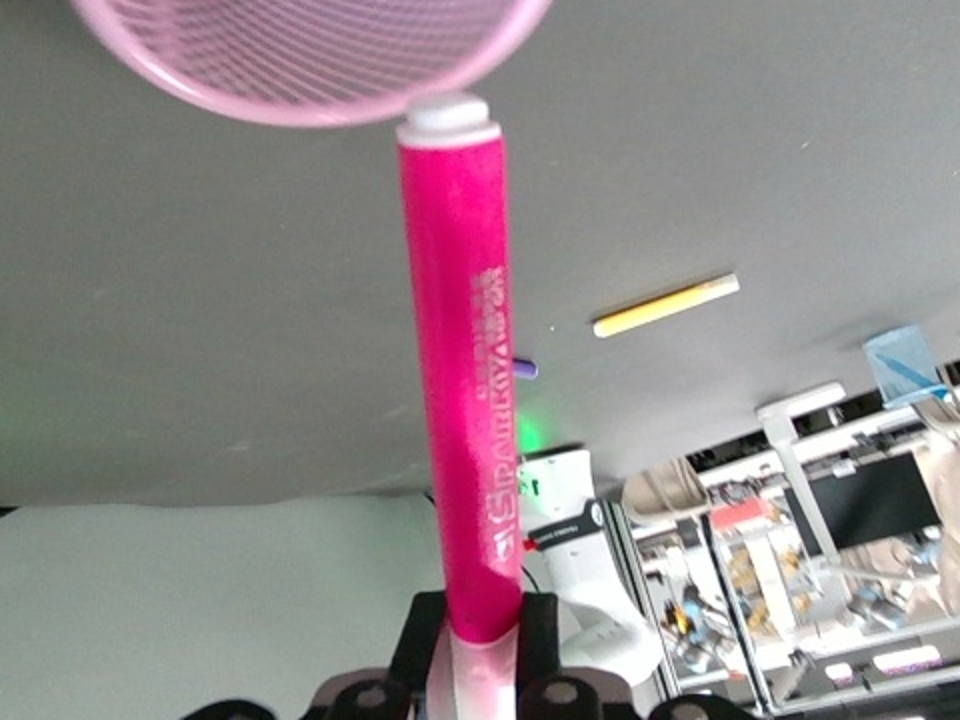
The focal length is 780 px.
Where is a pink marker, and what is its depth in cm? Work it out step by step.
Location: (463, 391)
Edges: (428, 433), (515, 428)
Size in pixels = sqrt((515 - 428)**2 + (433 - 428)**2) = 87 px
Real size ~ 1.5 cm
Depth = focal length * real size / size in pixels = 780 * 1.5 / 87 = 13.4 cm
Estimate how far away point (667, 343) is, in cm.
80.9
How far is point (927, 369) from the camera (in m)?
1.080
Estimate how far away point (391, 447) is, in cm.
89.7
